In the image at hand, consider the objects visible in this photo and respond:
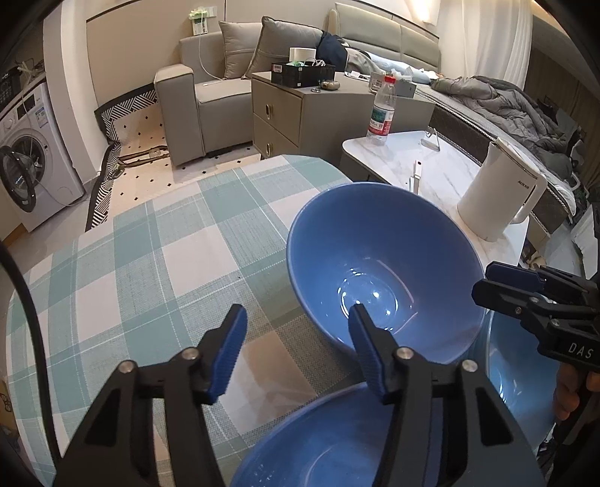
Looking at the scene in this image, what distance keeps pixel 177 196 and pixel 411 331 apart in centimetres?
34.5

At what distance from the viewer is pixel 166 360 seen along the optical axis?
0.171 m

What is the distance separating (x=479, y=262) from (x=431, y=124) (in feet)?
4.833

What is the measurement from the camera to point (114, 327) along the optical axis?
0.179 metres

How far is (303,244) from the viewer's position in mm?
173

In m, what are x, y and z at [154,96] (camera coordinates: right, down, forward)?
(-1.065, -1.131, 1.175)

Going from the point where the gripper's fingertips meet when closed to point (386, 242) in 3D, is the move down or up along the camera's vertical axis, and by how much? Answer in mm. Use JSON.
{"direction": "up", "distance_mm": 41}

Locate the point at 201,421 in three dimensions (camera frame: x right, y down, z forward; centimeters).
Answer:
(-2.7, 4.9, 4.7)

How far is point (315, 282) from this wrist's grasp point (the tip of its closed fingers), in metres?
0.055

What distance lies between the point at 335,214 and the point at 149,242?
230 millimetres

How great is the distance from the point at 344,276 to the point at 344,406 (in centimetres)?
12.9

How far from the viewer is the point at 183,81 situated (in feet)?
2.403

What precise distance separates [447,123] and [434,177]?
0.901m

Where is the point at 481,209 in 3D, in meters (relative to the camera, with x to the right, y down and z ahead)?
(0.423, -0.089, 0.400)

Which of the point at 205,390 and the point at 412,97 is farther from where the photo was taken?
the point at 412,97

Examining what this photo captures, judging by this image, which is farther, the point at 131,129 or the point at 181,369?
the point at 131,129

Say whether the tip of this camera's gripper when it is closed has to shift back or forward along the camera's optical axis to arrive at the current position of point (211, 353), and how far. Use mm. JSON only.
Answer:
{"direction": "back", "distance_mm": 55}

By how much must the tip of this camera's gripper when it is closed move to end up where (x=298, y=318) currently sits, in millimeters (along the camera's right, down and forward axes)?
(1, 32, 80)

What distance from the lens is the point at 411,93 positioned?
0.687 metres

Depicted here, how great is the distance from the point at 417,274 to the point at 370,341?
6.31 inches

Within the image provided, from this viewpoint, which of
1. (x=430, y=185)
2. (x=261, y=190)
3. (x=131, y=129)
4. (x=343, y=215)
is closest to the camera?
(x=343, y=215)

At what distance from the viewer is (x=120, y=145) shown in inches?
50.30

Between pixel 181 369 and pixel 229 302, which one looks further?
pixel 229 302

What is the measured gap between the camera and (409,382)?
0.058 meters

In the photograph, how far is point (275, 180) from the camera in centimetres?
33.4

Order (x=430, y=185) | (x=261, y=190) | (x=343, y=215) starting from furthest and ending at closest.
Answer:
(x=430, y=185)
(x=261, y=190)
(x=343, y=215)

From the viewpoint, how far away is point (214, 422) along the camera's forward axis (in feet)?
0.472
